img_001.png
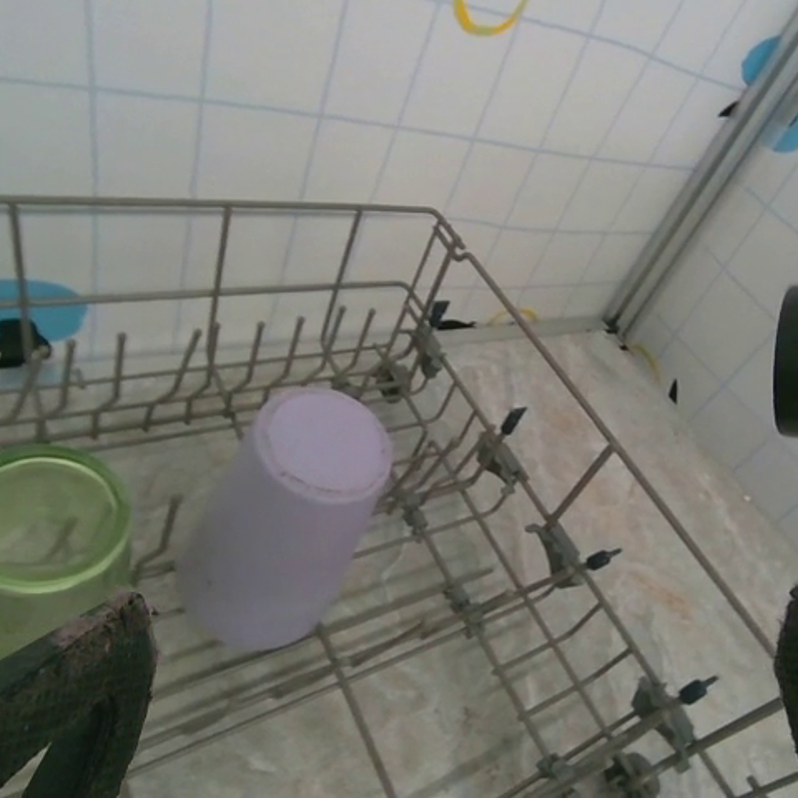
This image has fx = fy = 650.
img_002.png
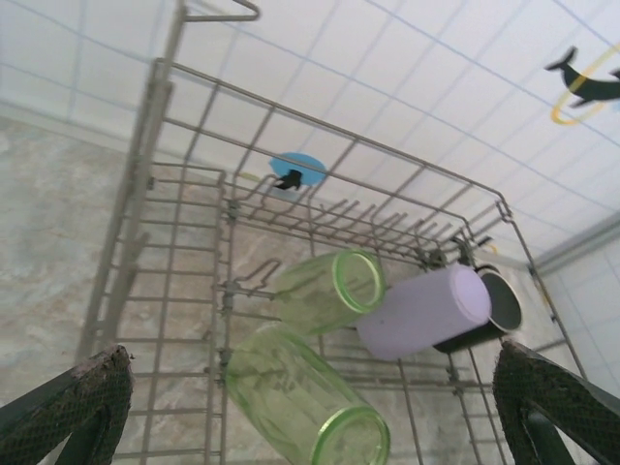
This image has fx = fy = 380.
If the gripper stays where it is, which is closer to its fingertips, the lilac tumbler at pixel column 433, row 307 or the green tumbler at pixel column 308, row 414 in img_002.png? the green tumbler
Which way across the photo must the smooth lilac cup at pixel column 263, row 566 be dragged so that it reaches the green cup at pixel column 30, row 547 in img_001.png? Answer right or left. left
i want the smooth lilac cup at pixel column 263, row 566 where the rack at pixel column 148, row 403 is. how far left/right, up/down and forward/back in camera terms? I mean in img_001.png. left by 5.2 inches, up by 2.8 inches, forward by 6.8 inches
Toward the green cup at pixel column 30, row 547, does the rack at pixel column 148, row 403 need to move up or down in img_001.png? down
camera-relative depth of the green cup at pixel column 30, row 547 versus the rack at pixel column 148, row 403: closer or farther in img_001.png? closer
